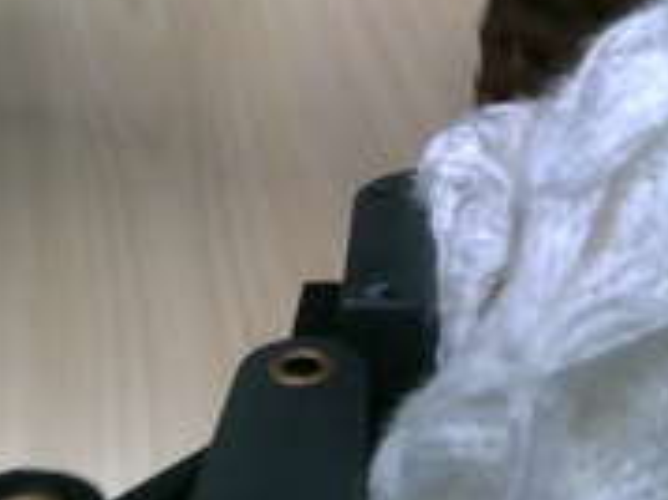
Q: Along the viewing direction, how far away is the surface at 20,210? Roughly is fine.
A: 21cm
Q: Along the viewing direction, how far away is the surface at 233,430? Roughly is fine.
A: 7cm
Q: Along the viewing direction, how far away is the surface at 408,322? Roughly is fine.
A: 8cm
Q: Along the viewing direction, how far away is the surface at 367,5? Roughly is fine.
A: 27cm
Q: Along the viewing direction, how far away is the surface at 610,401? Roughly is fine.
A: 6cm
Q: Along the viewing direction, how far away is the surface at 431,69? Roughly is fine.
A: 25cm
